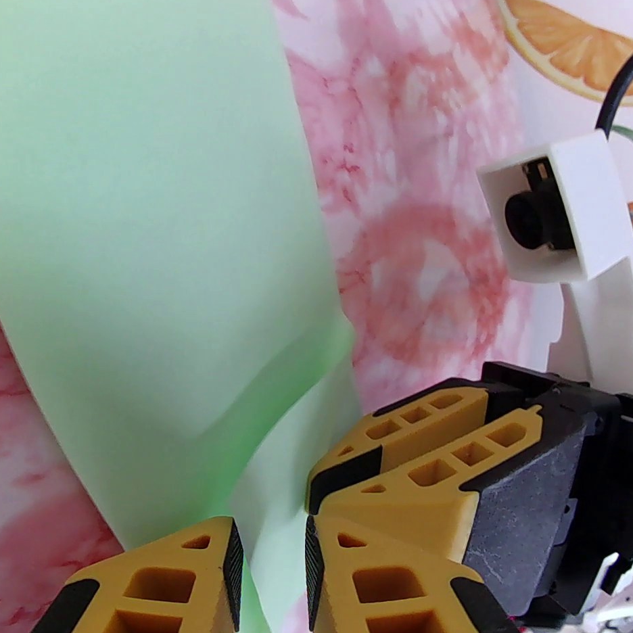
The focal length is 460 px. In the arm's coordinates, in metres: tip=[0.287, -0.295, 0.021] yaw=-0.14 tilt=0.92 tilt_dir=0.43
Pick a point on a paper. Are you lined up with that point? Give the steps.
Paper: pixel (128, 153)
Spot straight below the gripper: (198, 498)
Error right in the picture ≈ -0.019 m
Error up in the picture ≈ 0.076 m
Picture right, in the arm's axes = (cos(yaw), sin(yaw)) = (cos(-0.14), sin(-0.14)) = (0.990, -0.140)
Picture up, in the arm's axes = (-sin(yaw), cos(yaw)) = (0.140, 0.990)
Move = error right × picture right + error up × picture up = -0.019 × (0.990, -0.140) + 0.076 × (0.140, 0.990) = (-0.008, 0.078) m
Target = tip + move = (0.287, -0.295) + (-0.008, 0.078) = (0.279, -0.217) m
Distance to move = √((-0.008)² + 0.078²) = 0.078 m
Lined up (within 0.02 m)? 0.078 ≥ 0.02, so no
